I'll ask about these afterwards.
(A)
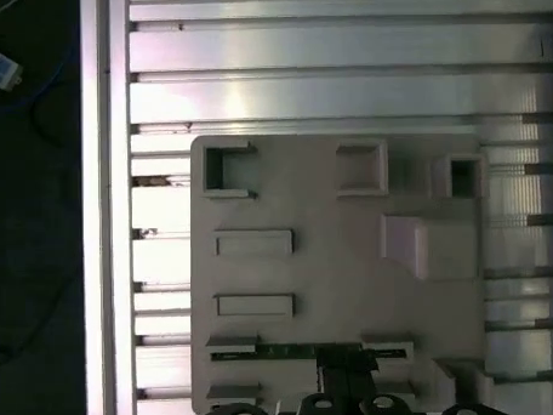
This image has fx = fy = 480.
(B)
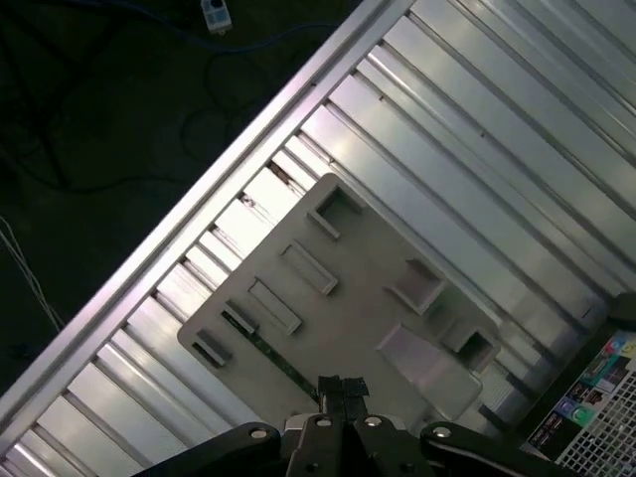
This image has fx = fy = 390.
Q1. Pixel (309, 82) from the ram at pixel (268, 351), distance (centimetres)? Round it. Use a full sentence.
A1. The distance of pixel (309, 82) from the ram at pixel (268, 351) is about 25 centimeters.

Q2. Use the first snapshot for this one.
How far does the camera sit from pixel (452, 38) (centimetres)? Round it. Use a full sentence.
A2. Relative to the camera, pixel (452, 38) sits at a depth of 36 centimeters.

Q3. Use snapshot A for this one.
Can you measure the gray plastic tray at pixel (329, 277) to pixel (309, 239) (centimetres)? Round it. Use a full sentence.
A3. The gray plastic tray at pixel (329, 277) and pixel (309, 239) sit about 3 centimeters from each other.

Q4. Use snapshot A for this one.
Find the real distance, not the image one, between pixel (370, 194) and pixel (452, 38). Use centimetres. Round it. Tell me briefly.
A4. Straight-line distance, pixel (370, 194) to pixel (452, 38): 15 centimeters.

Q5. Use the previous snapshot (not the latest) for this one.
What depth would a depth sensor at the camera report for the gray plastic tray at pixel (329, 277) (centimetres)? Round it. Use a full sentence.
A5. The camera's distance to the gray plastic tray at pixel (329, 277) comes out to 36 centimeters.

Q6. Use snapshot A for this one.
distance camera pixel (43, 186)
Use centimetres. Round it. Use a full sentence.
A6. The depth of pixel (43, 186) is 122 centimeters.

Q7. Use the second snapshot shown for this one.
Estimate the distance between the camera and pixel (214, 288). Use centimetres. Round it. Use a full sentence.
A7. The photo places pixel (214, 288) at a depth of 36 centimeters.

